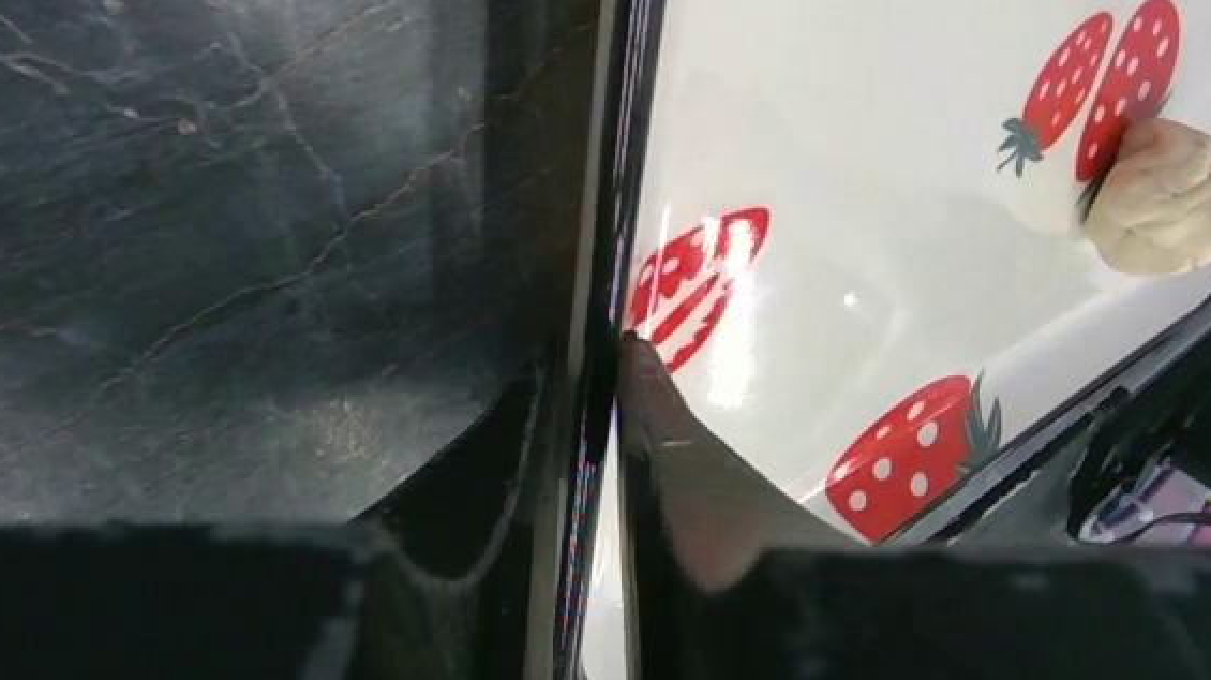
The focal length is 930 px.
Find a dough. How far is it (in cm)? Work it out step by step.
Location: (1164, 217)
Edges: (1137, 272), (1204, 133)
Size in the image = sqrt((1204 - 1137)^2 + (272 - 133)^2) = 154 px
Actual size: about 4.2 cm
Depth = focal length * actual size / size in the image = 930 * 4.2 / 154 = 25.4 cm
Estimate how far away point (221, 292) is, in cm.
10.9
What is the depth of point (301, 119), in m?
0.105
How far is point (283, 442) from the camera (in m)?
0.126
